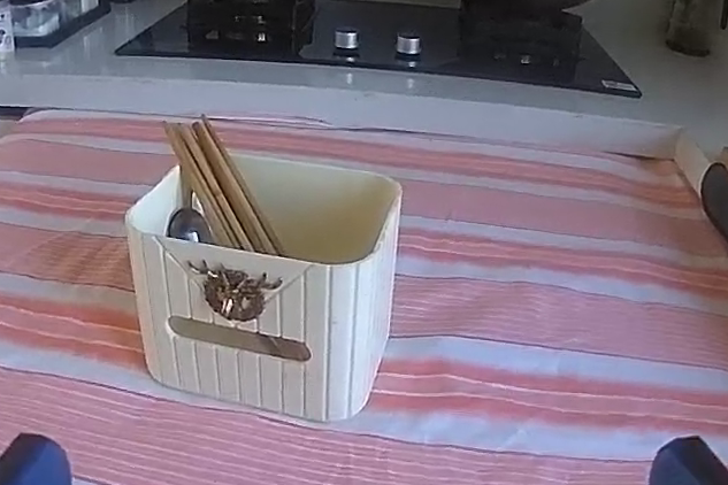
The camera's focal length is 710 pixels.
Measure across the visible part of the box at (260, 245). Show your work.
Physical span ≈ 17.7 cm
Opposite edges: (239, 402), (273, 159)
Span in the image = sqrt((273 - 239)^2 + (402 - 159)^2) = 245 px
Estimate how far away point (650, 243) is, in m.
0.679
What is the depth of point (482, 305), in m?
0.574
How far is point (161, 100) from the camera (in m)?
0.882
